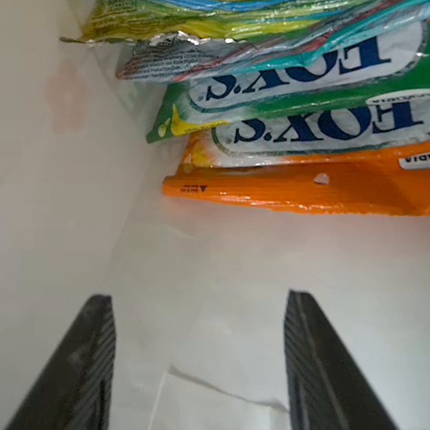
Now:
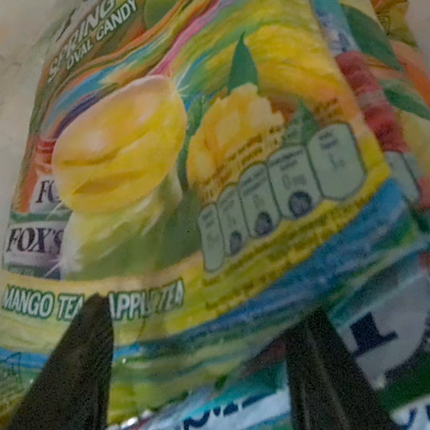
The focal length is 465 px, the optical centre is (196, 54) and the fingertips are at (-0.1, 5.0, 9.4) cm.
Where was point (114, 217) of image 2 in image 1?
out of view
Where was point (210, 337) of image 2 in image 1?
[297, 2]
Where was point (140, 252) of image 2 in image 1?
out of view
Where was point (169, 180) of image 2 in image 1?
out of view
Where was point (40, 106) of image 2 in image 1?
out of view
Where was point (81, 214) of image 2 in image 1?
out of view
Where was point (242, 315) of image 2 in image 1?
out of view
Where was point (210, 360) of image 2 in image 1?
[288, 19]
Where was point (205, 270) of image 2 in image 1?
out of view
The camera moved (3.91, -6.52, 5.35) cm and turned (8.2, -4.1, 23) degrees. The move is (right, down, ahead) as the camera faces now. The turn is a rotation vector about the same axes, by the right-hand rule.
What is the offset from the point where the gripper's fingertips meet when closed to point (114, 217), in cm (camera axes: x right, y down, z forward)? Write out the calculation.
In image 1: out of view, so can't triangulate
Depth ≈ 12.4 cm
Right of the camera ≈ -2.2 cm
Down from the camera ≈ 4.0 cm
From the fingertips = (right, down, depth) − fingertips = (-2.2, 4.0, 12.4) − (-0.1, 5.0, 9.4) = (-2.1, -1.0, 3.0) cm
Between the fingers? no
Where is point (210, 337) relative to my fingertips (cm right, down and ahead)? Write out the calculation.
In image 1: (297, 2)
Lens distortion: small
With the camera's turn undone = (297, 2) rotated by (-8.2, 4.1, -23) degrees = (315, 25)
Shift in y = 25 − 337 = -312 px
Pixels from centre = 25 − 54 = -29 px
Depth = (focal length × move down − pixels from centre × move ahead) / shift = (465 × (-6.52) − (-29) × 5.35) / (-312) = (-3031.8 − (-155.15)) / (-312) = -2876.65 / (-312) = 9.2 cm
Right of the camera ≈ 0.3 cm
Down from the camera ≈ 5.2 cm
From the fingertips = (right, down, depth) − fingertips = (0.3, 5.2, 9.2) − (-0.1, 5.0, 9.4) = (0.4, 0.2, -0.2) cm
Between the fingers? yes
